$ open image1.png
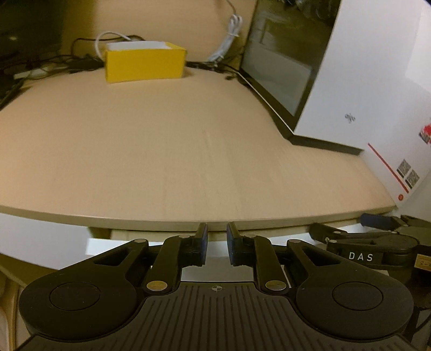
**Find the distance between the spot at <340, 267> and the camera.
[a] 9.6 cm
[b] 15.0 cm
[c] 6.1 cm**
[c] 6.1 cm

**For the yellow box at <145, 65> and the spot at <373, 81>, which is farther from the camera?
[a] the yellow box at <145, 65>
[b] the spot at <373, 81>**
[a] the yellow box at <145, 65>

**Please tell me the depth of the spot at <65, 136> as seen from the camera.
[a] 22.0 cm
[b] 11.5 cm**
[a] 22.0 cm

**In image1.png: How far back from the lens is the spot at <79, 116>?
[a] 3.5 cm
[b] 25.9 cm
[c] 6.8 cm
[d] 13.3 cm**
[b] 25.9 cm

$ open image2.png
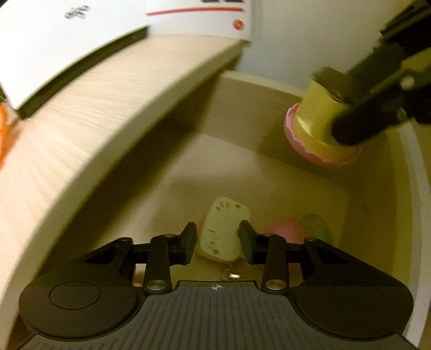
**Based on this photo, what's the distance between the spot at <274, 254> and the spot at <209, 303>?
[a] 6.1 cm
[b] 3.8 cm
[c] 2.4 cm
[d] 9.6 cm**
[b] 3.8 cm

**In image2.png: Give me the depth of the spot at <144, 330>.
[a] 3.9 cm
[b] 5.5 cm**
[a] 3.9 cm

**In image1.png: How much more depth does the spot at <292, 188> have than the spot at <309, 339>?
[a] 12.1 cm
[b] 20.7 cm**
[b] 20.7 cm

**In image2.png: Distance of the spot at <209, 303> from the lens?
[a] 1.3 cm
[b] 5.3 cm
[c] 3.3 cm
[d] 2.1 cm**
[b] 5.3 cm

